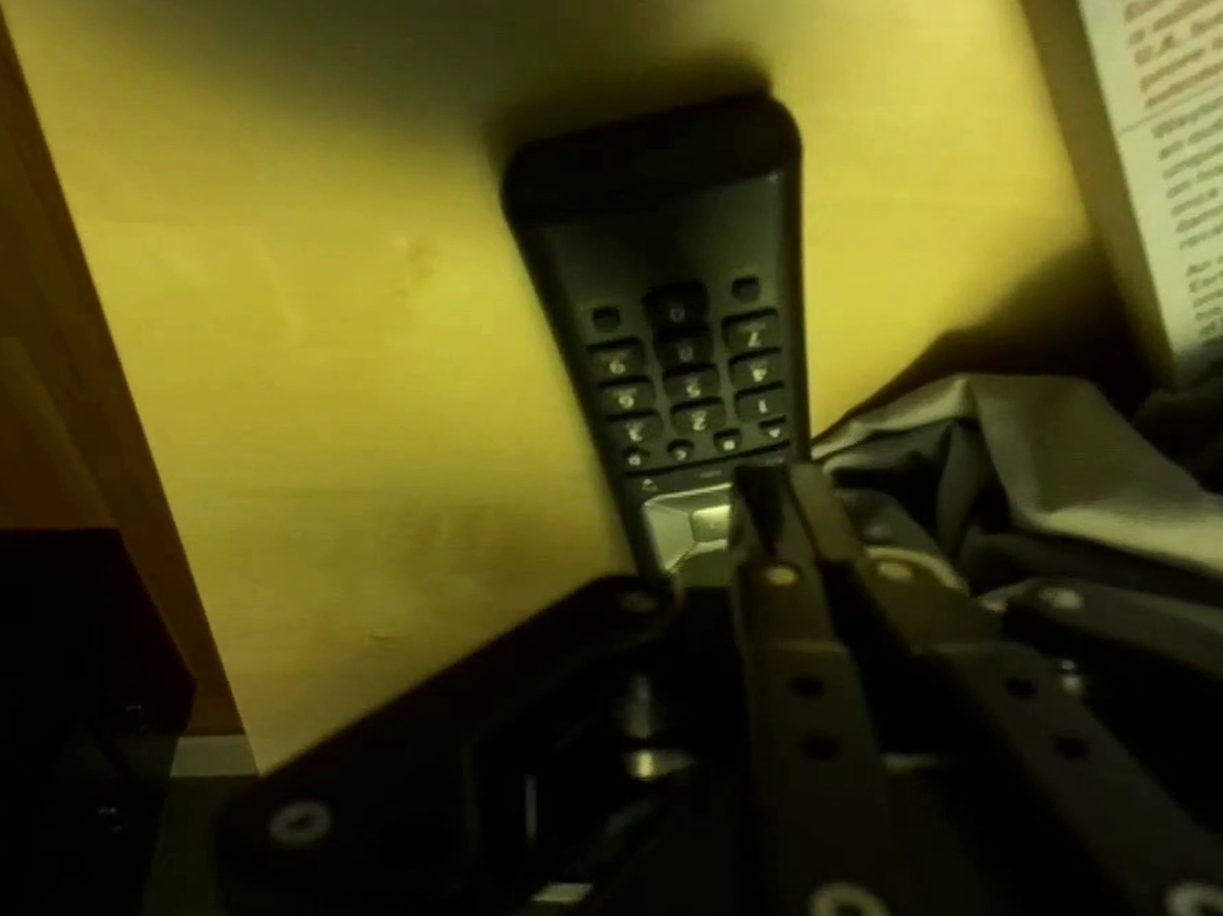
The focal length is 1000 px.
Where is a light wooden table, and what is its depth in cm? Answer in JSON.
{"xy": [306, 505], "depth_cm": 25.9}
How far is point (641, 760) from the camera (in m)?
0.123
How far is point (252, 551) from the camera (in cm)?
27.2
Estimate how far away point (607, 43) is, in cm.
17.0
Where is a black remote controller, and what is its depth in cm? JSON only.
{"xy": [682, 260], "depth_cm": 17.5}
